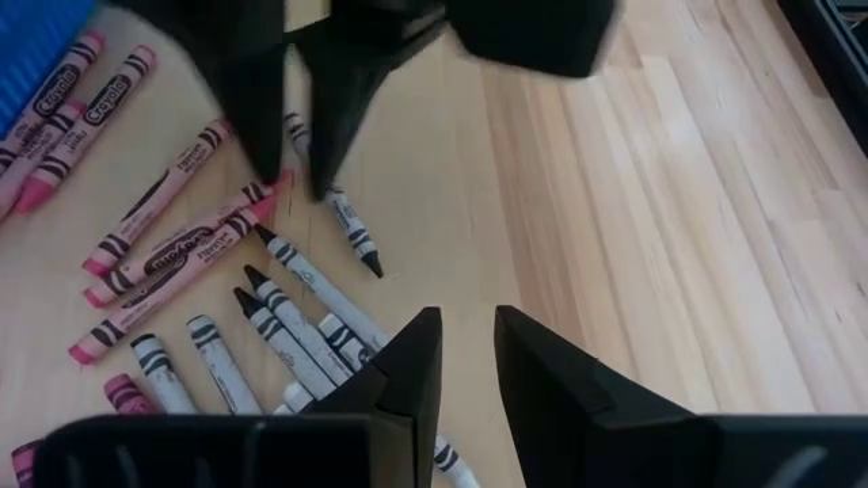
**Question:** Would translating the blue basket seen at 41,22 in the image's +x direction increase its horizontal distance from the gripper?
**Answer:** nope

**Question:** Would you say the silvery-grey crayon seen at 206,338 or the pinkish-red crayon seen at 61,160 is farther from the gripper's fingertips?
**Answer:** pinkish-red crayon

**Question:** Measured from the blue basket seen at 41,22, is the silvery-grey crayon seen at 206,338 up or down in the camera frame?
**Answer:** down

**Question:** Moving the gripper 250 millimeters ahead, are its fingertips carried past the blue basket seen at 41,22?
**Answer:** yep

